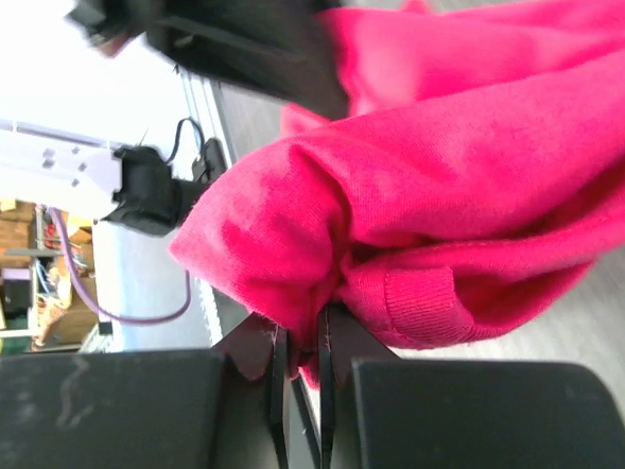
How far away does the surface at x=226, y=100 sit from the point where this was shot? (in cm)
56.6

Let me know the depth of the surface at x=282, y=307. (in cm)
9.7

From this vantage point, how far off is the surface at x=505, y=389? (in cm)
3.3

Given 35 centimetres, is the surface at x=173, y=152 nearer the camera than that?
No.

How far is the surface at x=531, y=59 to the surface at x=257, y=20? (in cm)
8.5

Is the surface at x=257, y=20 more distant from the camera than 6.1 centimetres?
Yes.

